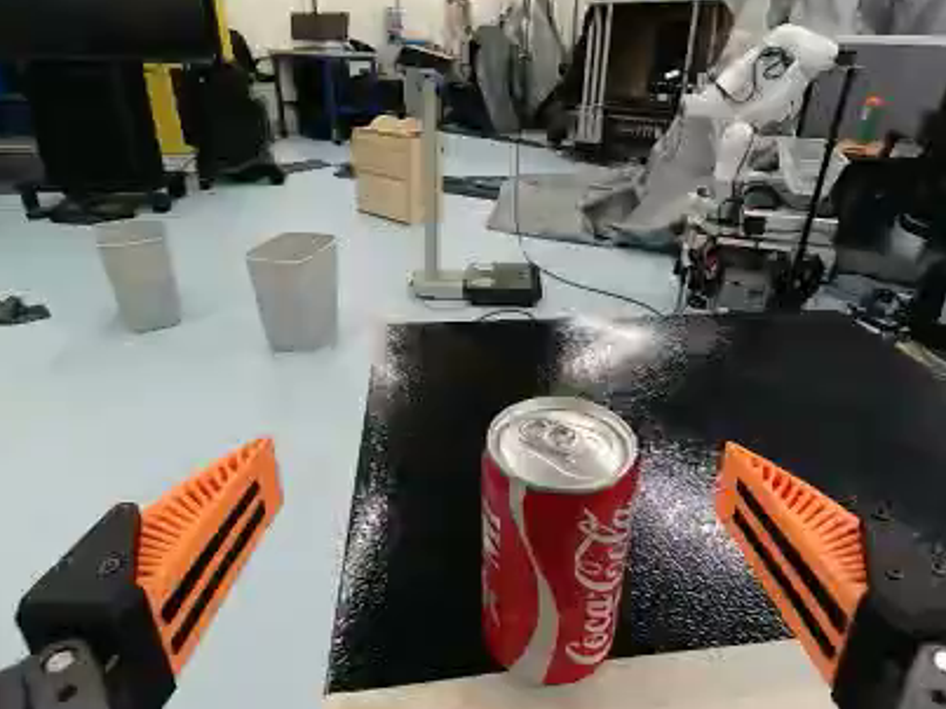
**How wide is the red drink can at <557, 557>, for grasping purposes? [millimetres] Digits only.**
56

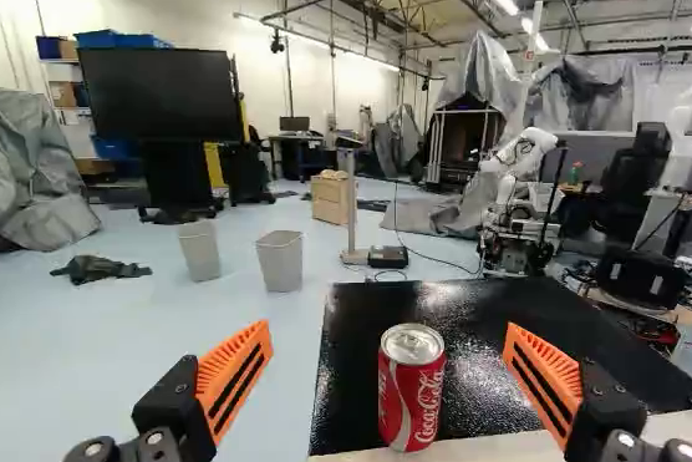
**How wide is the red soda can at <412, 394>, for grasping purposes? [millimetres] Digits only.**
55

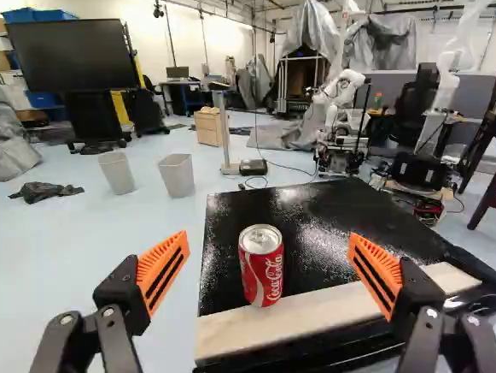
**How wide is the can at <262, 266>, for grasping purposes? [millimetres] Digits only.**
55

